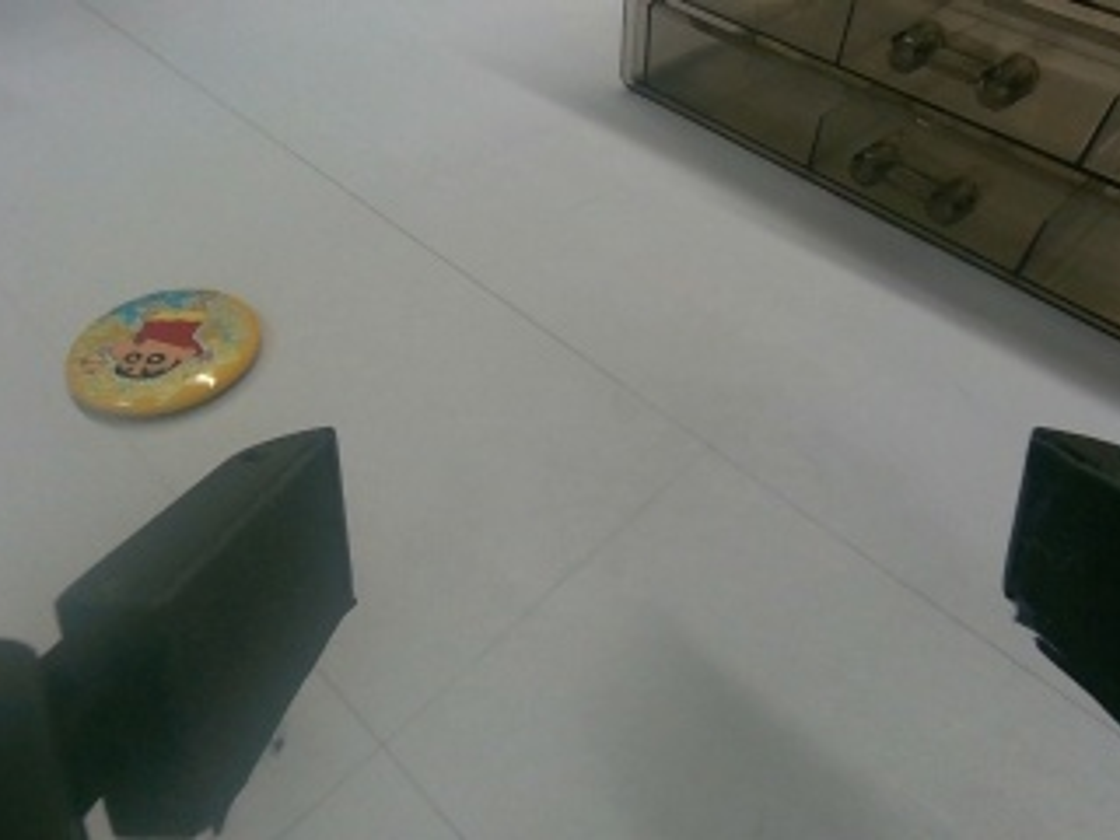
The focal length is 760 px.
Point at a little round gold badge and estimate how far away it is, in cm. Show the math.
Location: (162, 355)
Opposite edges: (71, 353), (257, 353)
Apparent size = 257 - 71 = 186 px
Physical size ~ 4.3 cm
Distance from the camera = focal length * physical size / apparent size = 760 * 4.3 / 186 = 17.6 cm
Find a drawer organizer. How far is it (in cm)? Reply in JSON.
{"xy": [1100, 141], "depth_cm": 18.1}
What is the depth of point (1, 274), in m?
0.21
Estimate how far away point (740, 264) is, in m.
0.22
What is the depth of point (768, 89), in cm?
23.6
